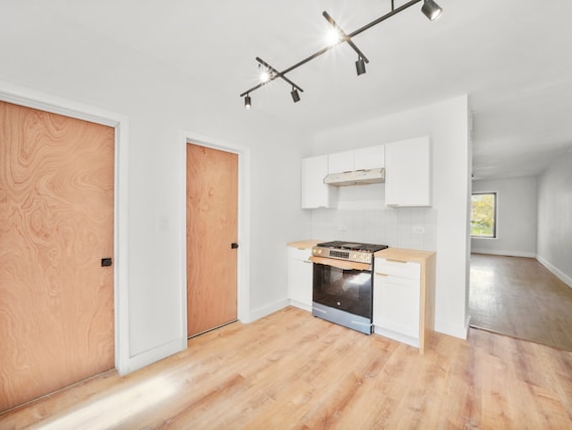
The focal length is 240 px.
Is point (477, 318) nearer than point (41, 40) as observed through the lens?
No

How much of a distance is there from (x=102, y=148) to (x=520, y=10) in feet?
10.6

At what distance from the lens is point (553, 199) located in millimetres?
6234

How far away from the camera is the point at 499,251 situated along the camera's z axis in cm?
869

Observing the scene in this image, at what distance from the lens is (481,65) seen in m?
2.25

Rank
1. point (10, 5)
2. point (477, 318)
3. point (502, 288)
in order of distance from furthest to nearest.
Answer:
point (502, 288)
point (477, 318)
point (10, 5)

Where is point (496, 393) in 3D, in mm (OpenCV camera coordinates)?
(1634, 1384, 1916)

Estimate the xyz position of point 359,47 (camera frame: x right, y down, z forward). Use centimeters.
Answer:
(61, -140, 204)

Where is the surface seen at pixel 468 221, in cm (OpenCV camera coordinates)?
(214, 7, 287)

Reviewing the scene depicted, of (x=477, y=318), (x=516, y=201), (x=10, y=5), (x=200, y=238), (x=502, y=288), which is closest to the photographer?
(x=10, y=5)

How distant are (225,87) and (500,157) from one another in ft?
21.4

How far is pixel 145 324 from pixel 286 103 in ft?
9.38

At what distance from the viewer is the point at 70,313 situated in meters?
1.91

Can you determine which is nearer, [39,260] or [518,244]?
[39,260]

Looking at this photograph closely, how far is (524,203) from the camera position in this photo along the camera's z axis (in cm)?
821

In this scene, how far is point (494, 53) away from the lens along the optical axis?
2081 mm

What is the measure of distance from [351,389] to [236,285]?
1.70 metres

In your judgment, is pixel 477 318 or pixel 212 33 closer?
pixel 212 33

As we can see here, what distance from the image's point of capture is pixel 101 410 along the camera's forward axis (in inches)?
66.4

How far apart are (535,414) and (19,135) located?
408cm

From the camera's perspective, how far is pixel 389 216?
10.8ft

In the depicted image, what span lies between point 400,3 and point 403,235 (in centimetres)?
241

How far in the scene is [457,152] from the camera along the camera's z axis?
2.80 m
